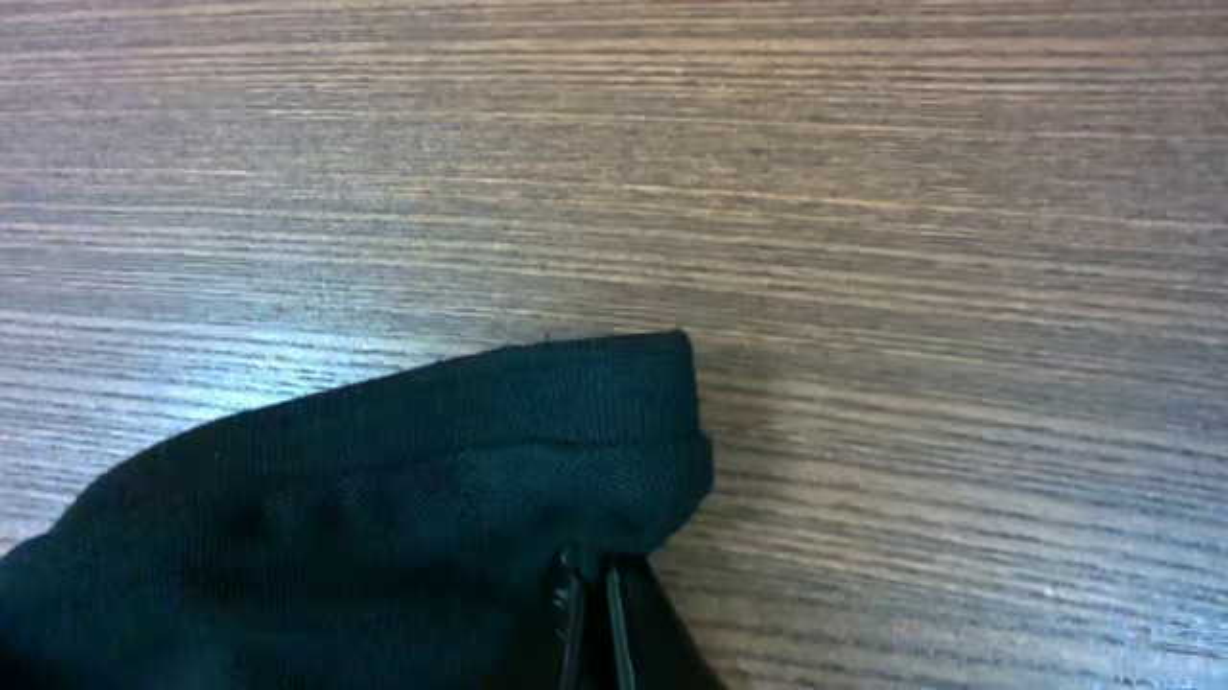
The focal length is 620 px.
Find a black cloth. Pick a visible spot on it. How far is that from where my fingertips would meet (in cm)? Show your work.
Where the fingertips would meet: pixel (607, 571), depth ≈ 9.5 cm
Black cloth: pixel (384, 508), depth ≈ 10.6 cm
Forward = object depth - fingertip depth = 10.6 - 9.5 = 1.1 cm
Right of the fingertips ≈ -3.8 cm
Down from the fingertips ≈ -0.7 cm
Distance = √(forward² + right² + down²) = √(1.1² + (-3.8)² + (-0.7)²) = 4.0 cm
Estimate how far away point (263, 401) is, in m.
0.12
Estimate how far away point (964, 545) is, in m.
0.09
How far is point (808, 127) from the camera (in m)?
0.11
